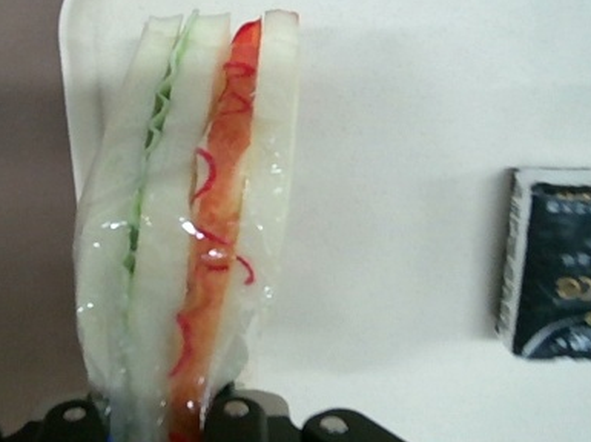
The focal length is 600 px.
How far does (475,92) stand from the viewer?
0.24 metres

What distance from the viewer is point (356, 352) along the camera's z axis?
283 millimetres

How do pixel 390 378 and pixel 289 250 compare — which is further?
pixel 390 378

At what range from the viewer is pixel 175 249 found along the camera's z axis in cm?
12.6

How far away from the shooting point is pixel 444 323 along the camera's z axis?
0.28 meters

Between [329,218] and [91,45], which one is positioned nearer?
[91,45]

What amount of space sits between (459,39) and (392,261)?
0.10 meters

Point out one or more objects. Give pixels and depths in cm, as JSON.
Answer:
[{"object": "tray", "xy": [439, 39], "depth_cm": 23.7}, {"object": "sandwich", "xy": [194, 240], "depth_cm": 12.7}]

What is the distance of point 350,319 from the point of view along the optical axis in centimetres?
27.7

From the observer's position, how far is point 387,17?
0.768ft

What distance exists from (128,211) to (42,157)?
5.83 inches

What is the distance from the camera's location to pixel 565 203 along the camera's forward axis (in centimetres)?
23.7

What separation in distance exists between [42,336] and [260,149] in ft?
0.65

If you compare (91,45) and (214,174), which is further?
(91,45)

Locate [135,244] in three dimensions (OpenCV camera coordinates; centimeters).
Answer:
(-3.4, 0.5, 12.6)

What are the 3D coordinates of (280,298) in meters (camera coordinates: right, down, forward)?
(-0.007, 0.035, 0.273)

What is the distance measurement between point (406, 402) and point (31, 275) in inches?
7.30

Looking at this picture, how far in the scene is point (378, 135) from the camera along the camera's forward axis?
0.819 feet
